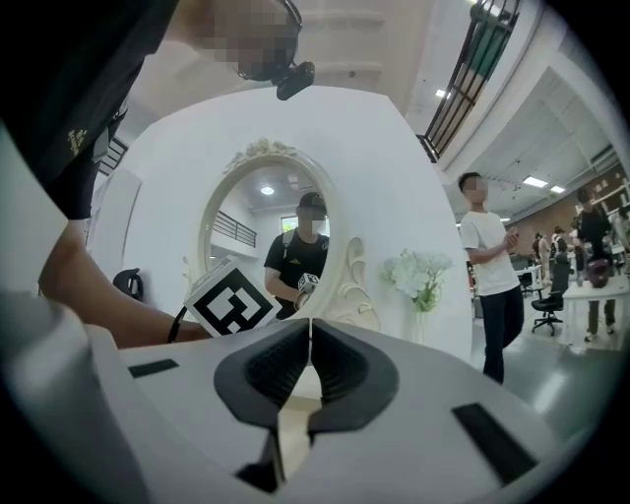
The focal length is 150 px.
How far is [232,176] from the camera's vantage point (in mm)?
514

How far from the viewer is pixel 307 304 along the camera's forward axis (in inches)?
14.89

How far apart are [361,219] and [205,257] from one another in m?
0.55

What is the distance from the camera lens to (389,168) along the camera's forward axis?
0.46 m

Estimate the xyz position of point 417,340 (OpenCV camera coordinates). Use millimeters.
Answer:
(234, 207, 264)

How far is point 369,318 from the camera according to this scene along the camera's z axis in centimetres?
33.7

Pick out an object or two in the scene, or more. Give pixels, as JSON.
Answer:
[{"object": "person", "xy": [487, 276]}]

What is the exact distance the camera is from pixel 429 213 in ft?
1.36

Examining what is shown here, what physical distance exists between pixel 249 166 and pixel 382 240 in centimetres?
55.4

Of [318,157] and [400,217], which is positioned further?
[318,157]

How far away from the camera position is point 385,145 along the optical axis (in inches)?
19.16

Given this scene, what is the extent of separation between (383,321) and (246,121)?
1044 mm

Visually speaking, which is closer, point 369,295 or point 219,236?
point 369,295

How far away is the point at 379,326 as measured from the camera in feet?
1.08

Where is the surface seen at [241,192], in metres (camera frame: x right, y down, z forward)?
(-0.285, -0.222, 0.532)

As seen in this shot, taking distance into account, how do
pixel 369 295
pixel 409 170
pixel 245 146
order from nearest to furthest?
pixel 369 295 → pixel 409 170 → pixel 245 146

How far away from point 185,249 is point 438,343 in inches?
36.16

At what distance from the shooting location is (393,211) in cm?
42.2
